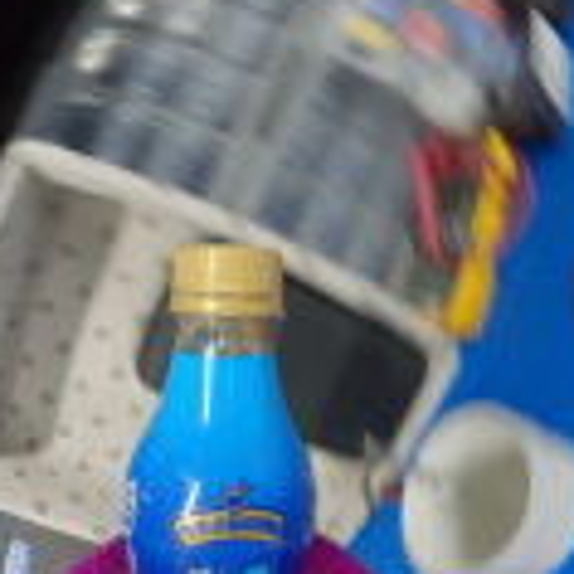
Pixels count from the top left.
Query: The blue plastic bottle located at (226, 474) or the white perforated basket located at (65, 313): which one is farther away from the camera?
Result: the white perforated basket
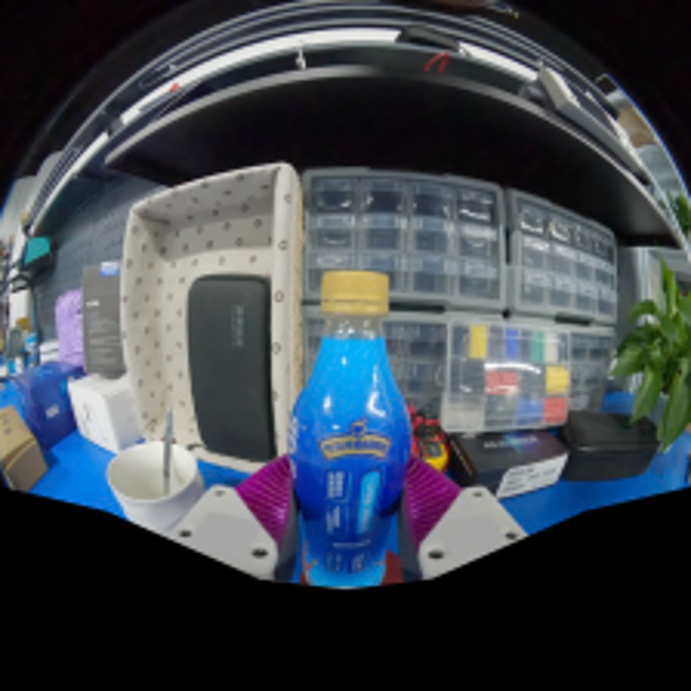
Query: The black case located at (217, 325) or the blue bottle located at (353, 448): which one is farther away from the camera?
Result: the black case
